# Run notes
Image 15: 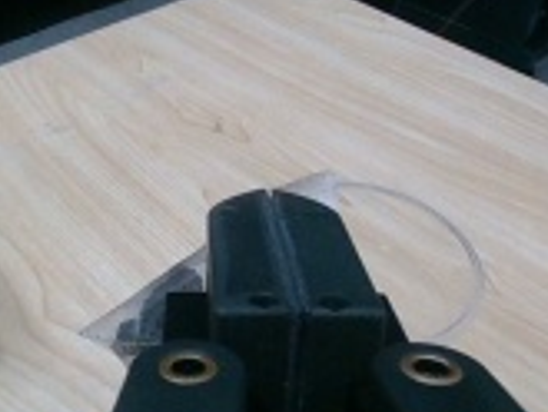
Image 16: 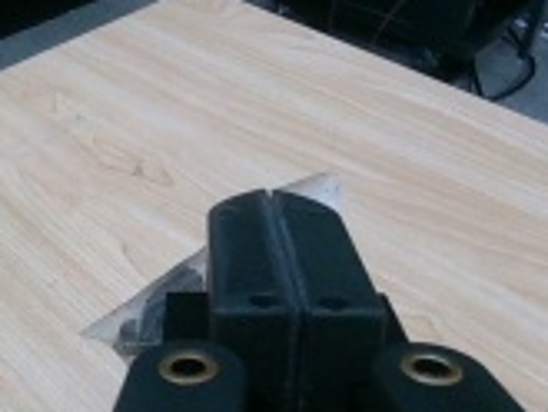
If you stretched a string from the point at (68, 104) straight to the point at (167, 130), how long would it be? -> approx. 0.068 m
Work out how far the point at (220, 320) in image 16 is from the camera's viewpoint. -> approx. 0.081 m
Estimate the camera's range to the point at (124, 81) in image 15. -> approx. 0.450 m
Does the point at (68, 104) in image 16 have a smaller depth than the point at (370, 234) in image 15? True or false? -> false
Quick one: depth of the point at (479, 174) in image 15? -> approx. 0.411 m
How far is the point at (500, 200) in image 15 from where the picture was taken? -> approx. 0.395 m
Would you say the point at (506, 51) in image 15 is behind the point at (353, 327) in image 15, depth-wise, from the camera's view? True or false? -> true
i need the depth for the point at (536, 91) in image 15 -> approx. 0.487 m
